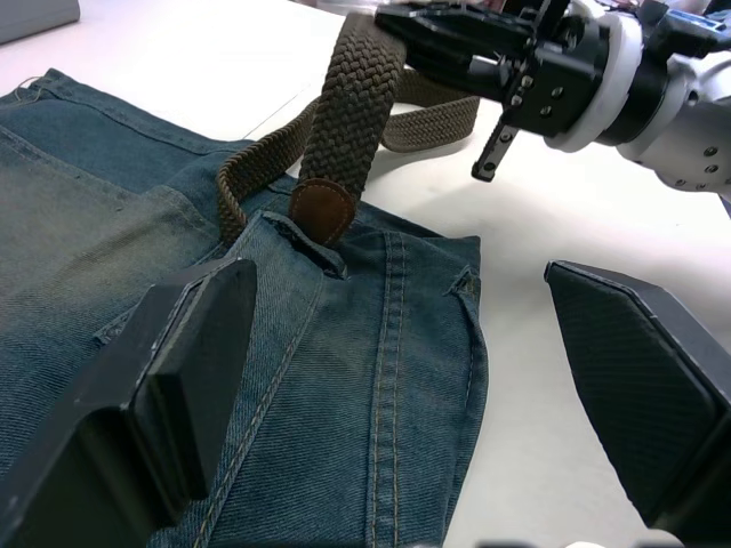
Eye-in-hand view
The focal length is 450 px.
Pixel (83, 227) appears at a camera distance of 9.2 inches.
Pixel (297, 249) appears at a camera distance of 9.1 inches.
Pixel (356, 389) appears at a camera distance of 7.3 inches.
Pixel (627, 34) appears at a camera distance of 7.7 inches.
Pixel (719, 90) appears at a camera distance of 7.9 inches.
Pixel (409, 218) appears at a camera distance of 12.0 inches.
